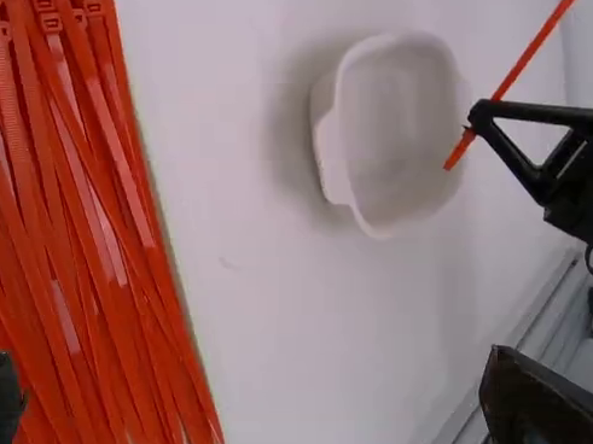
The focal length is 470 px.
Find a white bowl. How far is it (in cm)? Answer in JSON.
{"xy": [385, 109], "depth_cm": 41.3}
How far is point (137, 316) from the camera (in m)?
0.243
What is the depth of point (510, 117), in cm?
31.9
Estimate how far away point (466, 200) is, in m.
0.536
